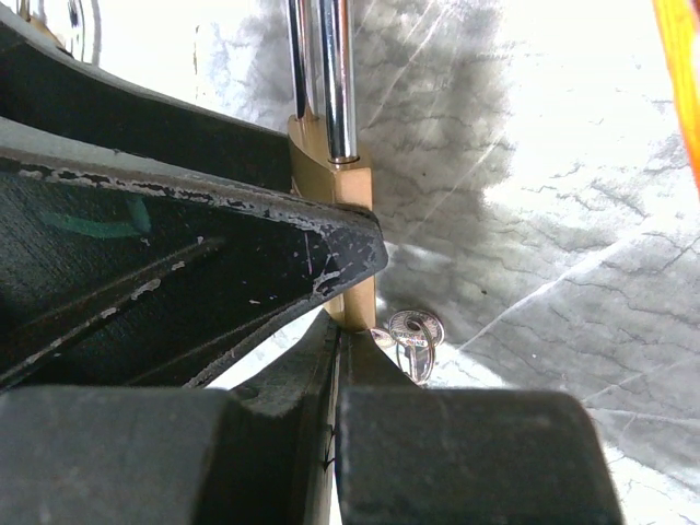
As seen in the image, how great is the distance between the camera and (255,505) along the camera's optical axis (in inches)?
1.78

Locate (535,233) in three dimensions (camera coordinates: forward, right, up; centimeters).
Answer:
(11.9, 4.9, 0.7)

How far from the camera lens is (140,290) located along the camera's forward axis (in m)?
0.08

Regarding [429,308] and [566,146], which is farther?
[429,308]

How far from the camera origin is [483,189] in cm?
12.3

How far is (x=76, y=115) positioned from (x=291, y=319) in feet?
0.27

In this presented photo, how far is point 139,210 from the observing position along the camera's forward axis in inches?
3.00

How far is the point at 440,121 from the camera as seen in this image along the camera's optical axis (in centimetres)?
12.3

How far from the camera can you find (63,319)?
0.08 m

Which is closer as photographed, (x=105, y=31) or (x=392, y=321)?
(x=392, y=321)

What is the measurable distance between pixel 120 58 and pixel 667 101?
217mm

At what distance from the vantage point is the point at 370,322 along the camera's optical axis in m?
0.12

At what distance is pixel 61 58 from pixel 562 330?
15.6cm

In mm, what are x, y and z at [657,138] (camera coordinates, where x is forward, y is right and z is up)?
(96, 68, 27)

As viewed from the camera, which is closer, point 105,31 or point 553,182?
point 553,182

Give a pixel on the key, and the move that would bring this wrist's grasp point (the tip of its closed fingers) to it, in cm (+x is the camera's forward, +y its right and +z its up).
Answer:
(412, 328), offset (0.4, 2.5, -0.6)

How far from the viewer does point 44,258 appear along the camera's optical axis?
7.4cm

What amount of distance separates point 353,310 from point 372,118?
0.06 metres
